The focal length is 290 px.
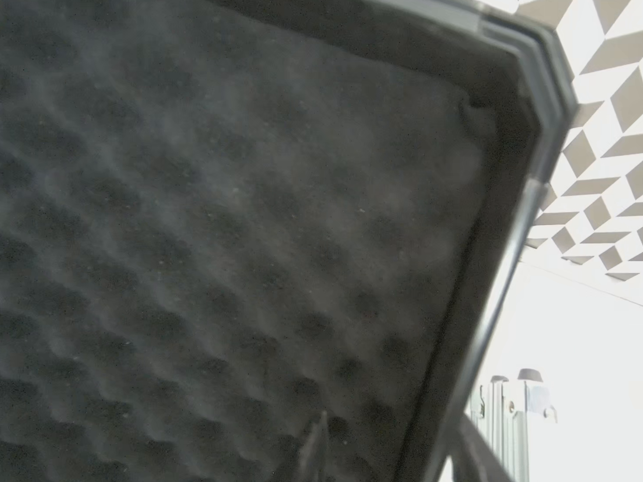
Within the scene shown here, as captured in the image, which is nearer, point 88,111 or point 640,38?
point 88,111

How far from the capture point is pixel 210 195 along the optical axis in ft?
0.334

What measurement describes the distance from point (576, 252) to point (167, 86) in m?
0.398

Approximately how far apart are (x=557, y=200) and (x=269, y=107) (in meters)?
0.313

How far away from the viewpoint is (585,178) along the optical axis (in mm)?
244

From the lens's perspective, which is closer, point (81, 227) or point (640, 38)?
point (81, 227)

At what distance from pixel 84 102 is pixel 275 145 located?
6.1 cm

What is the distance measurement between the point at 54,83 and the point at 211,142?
0.050 meters

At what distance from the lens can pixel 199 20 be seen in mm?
88

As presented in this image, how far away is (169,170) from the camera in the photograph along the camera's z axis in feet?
0.337

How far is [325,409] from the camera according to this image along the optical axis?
111 mm

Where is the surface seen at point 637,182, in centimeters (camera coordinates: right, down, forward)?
(27.9, -4.9, 22.7)

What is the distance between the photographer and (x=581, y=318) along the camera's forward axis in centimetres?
27.7

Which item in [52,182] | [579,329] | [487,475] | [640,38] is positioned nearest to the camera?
[487,475]

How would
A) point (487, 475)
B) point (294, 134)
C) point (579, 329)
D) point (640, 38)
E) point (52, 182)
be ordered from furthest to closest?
point (579, 329), point (640, 38), point (52, 182), point (294, 134), point (487, 475)

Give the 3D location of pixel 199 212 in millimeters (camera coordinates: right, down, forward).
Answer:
(-40, -9, 104)

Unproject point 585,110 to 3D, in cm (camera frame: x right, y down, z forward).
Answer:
(20.5, -9.5, 20.5)

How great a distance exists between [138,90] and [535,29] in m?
0.108

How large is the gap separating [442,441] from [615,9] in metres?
0.248

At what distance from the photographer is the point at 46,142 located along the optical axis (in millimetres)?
107

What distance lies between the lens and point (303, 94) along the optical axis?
0.282 ft

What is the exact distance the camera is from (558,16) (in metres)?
0.172

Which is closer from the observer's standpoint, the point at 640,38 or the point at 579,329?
the point at 640,38
